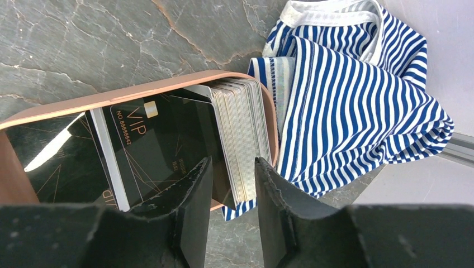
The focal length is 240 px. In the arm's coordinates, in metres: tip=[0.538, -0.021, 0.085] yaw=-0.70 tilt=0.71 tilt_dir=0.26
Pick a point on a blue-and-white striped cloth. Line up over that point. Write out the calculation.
Blue-and-white striped cloth: pixel (340, 69)
Going straight down, the gripper lands at: (224, 154)
Gap right in the picture: about 0.120 m
Gap up in the picture: about 0.051 m
Picture right, in the arm's axes = (cos(yaw), sin(yaw)) = (cos(-0.70), sin(-0.70)) = (0.765, -0.644)
Picture up, in the arm's axes = (-sin(yaw), cos(yaw)) = (0.644, 0.765)
Move = gap right * picture right + gap up * picture up = 0.120 * (0.765, -0.644) + 0.051 * (0.644, 0.765) = (0.125, -0.038) m
Goal = tip + move = (0.538, -0.021) + (0.125, -0.038) = (0.663, -0.059) m
Distance to move = sqrt(0.125^2 + (-0.038)^2) = 0.131 m
Lined up before the move (within 0.02 m)? 0.131 >= 0.02, so no
